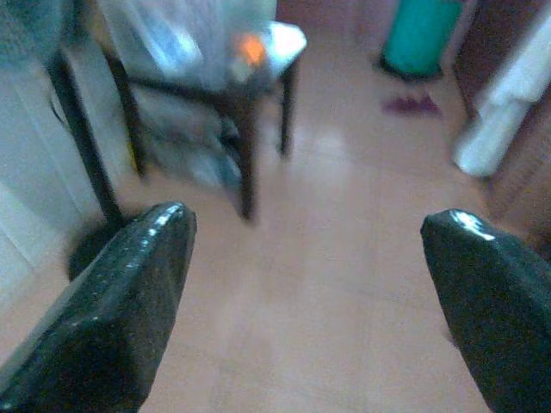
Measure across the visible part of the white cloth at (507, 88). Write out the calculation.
Actual size ≈ 12.7 cm
Edge pixels: (492, 79), (531, 103)
Size in pixels = √((531 - 492)² + (103 - 79)²) = 46 px
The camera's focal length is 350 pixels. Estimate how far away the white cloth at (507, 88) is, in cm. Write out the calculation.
Depth = focal length · actual size / size in pixels = 350 · 12.7 / 46 = 96.6 cm
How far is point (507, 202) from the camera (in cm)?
102.1
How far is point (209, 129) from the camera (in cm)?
101.2
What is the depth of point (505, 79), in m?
0.993
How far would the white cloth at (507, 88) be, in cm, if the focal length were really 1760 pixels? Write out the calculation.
Depth = focal length · actual size / size in pixels = 1760 · 12.7 / 46 = 485.9 cm
